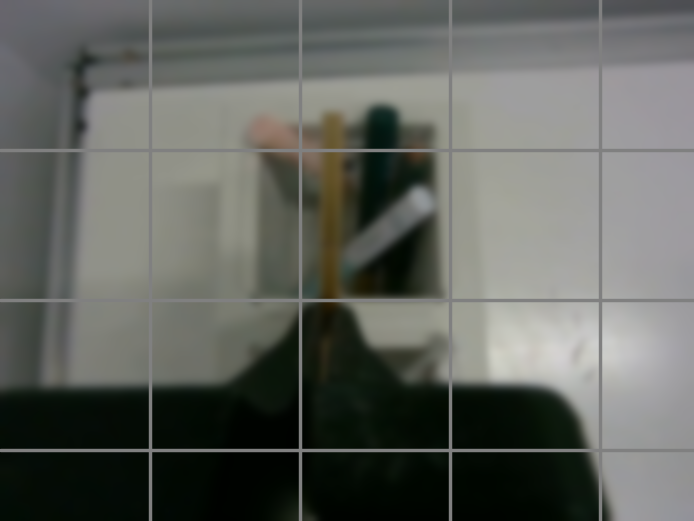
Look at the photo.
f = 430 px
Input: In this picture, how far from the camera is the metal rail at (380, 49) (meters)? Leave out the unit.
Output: 0.344
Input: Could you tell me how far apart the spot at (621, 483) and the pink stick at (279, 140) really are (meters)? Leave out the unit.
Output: 0.298
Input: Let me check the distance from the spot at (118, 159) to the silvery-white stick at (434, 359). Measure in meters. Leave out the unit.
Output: 0.283
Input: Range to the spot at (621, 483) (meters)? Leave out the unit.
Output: 0.272
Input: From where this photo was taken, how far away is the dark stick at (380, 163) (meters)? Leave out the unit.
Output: 0.179
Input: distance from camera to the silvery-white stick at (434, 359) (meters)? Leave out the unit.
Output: 0.162
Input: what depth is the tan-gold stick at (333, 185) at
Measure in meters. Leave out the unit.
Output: 0.129
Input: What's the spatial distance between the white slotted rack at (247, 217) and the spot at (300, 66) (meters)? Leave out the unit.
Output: 0.218
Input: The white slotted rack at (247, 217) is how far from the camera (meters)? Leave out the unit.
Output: 0.172
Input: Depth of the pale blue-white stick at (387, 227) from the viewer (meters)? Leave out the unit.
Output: 0.183
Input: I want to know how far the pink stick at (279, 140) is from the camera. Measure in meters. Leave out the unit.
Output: 0.173
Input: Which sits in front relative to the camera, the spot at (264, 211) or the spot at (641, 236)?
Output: spot at (264, 211)
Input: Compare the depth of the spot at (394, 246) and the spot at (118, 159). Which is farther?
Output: spot at (118, 159)
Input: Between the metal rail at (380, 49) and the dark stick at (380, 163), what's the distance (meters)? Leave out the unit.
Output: 0.211
